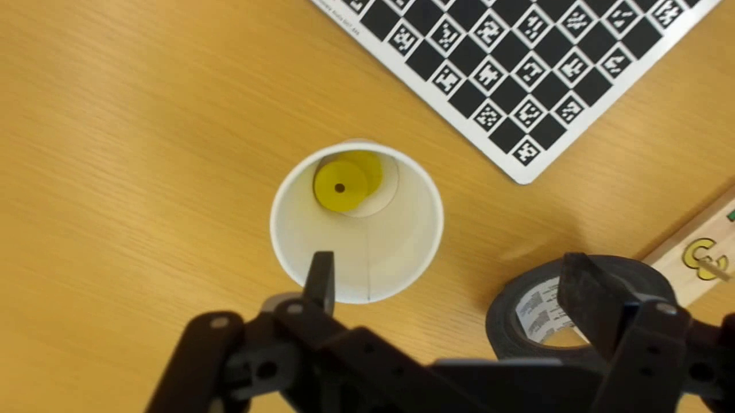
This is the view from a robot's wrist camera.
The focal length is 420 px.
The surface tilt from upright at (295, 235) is 5 deg.
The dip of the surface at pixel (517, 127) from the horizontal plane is 2 deg.
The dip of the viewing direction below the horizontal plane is 70 deg.
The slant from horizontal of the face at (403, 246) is 86 deg.
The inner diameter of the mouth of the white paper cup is 84 millimeters.
